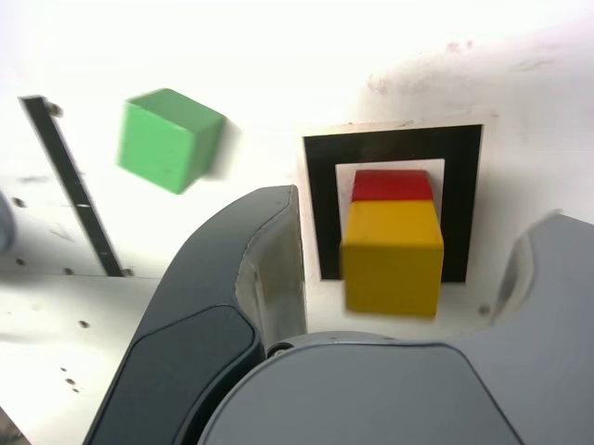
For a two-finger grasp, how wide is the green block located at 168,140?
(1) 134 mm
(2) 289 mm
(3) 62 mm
3
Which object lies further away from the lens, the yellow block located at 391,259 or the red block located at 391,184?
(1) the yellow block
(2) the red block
2
